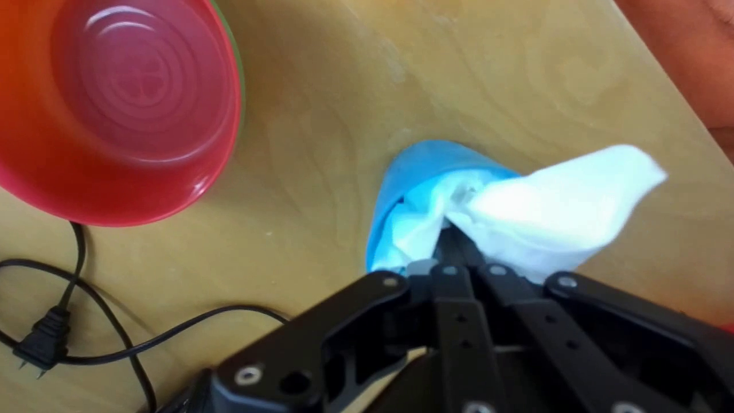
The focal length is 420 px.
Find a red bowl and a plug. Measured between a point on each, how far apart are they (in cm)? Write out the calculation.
Red bowl: pixel (121, 99), depth ≈ 20.6 cm
Plug: pixel (42, 350), depth ≈ 25.3 cm
Gap across the image ≈ 15.8 cm
Depth gap = 25.3 − 20.6 = 4.7 cm
Distance = √(gap across the image² + depth gap²) = √(15.8² + 4.7²) = 16.5 cm
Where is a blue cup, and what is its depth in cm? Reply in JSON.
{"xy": [434, 158], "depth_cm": 19.3}
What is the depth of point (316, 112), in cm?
22.0
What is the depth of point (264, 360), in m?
0.089
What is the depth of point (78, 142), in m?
0.208
